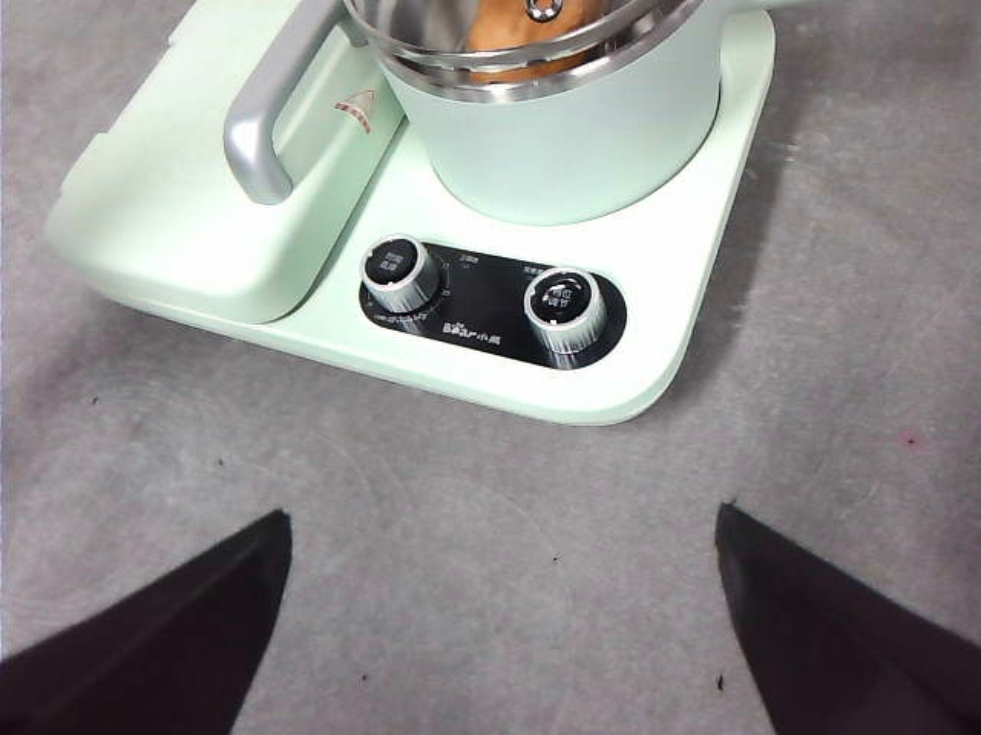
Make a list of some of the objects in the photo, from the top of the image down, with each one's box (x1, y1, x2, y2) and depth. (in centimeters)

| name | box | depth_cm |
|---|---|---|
| mint green electric cooker | [48, 0, 785, 424] | 34.1 |
| mint green pot | [376, 0, 797, 225] | 29.0 |

